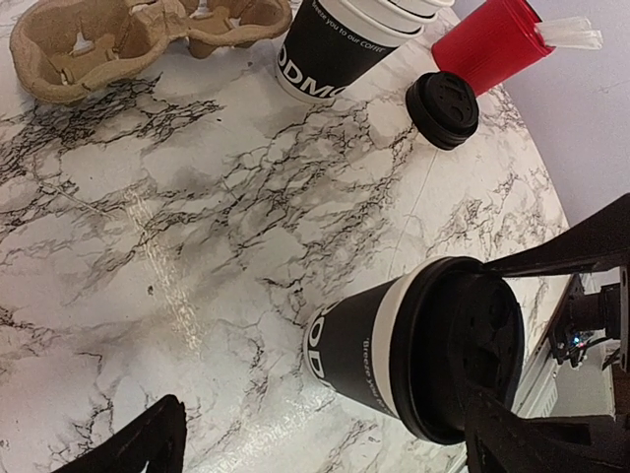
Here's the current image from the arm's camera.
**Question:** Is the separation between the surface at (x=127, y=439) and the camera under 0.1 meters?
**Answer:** yes

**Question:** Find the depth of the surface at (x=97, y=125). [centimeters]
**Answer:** The depth is 18.2 centimeters.

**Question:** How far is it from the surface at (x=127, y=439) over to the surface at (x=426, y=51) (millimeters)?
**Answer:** I'd say 510 millimeters.

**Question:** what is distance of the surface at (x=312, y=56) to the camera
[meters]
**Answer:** It's 0.218 meters away.

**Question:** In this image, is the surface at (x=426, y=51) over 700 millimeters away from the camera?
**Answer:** no

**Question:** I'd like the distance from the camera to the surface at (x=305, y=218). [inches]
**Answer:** I'd estimate 9.6 inches.

